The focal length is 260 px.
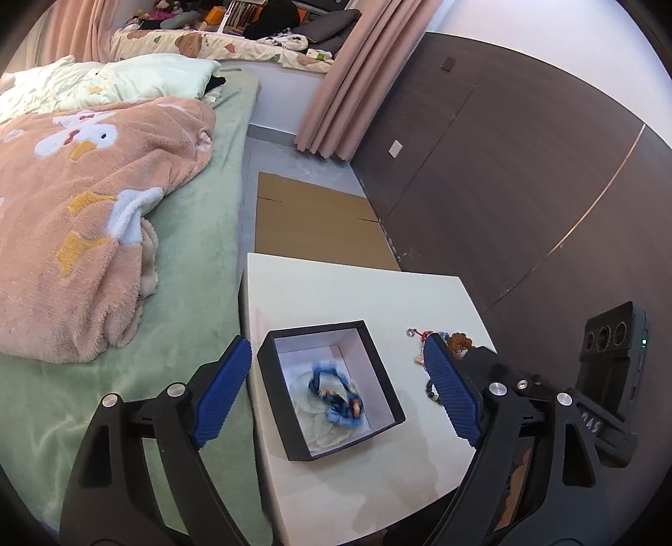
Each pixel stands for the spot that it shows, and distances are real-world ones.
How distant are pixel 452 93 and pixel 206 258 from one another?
1309mm

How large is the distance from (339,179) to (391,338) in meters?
1.43

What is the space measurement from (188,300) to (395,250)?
1.14m

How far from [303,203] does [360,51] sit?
38.62 inches

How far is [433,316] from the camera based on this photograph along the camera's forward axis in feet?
1.36

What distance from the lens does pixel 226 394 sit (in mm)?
82

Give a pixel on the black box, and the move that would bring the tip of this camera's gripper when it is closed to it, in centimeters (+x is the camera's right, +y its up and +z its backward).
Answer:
(375,364), offset (4.0, -6.1, -11.6)

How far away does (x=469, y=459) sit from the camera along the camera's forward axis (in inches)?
9.86

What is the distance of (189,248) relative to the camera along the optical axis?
29.8 cm

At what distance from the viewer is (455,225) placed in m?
0.96

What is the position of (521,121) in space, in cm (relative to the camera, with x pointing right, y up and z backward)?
(69.0, 55.4, -65.9)

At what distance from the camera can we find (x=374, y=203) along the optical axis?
1.50m

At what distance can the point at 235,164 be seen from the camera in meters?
0.48

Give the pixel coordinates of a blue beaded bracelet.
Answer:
(336, 393)

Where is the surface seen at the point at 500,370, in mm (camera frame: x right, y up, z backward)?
(95, -59, -120)

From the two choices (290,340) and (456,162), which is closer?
(290,340)

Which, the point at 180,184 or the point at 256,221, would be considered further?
the point at 256,221

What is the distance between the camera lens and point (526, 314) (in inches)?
25.64

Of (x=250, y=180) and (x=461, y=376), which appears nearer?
(x=461, y=376)
